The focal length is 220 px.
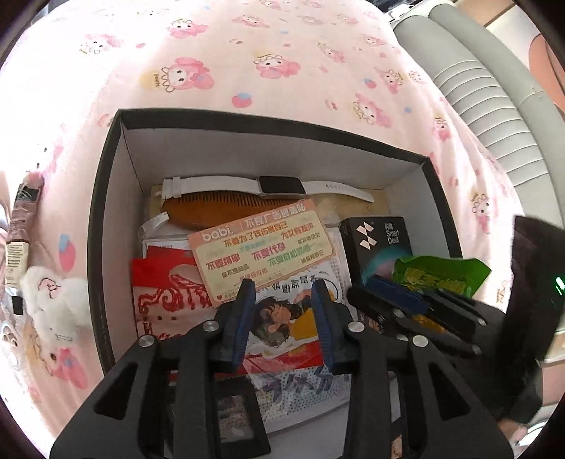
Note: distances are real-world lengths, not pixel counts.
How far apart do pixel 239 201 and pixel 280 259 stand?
0.186 feet

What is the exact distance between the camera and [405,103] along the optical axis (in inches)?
13.82

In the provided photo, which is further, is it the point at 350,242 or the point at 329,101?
the point at 329,101

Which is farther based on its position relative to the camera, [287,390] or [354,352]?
[287,390]

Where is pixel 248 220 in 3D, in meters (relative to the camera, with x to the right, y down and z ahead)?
(-0.024, -0.009, 0.161)

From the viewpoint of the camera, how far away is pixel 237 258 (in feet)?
0.490

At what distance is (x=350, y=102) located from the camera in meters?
0.309

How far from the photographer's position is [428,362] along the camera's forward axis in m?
0.054

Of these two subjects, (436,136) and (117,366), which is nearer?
(117,366)

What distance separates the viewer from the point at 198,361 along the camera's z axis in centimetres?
6.1

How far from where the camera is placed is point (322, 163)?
180mm

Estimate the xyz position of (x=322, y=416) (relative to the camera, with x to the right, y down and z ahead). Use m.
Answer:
(0.037, 0.162, 0.137)

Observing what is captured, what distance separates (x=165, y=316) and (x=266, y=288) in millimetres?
74

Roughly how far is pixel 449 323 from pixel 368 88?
16.82 inches

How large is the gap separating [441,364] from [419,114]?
494 mm

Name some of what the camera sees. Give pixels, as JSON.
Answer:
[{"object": "box", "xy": [106, 197]}]

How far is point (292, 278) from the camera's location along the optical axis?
16.1cm

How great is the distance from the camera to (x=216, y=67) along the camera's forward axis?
0.745 feet
